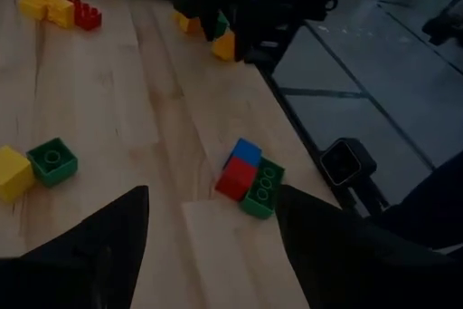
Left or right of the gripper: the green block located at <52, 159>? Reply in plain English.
Should be left.
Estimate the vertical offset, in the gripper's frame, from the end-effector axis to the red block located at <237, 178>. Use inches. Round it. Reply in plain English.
The gripper's vertical error to the red block located at <237, 178>, expressed in its own frame, is 3 inches down.
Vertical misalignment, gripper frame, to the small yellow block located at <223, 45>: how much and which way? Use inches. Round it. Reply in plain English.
2 inches up in the tool frame.
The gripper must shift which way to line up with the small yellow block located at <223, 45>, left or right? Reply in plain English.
For the small yellow block located at <223, 45>, it's right.
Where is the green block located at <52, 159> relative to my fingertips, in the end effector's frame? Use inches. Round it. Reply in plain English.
The TCP reaches the green block located at <52, 159> after a tool-frame translation of 5 inches left, 2 inches down and 6 inches forward.
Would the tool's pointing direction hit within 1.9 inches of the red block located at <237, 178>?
no
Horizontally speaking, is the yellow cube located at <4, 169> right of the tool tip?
no
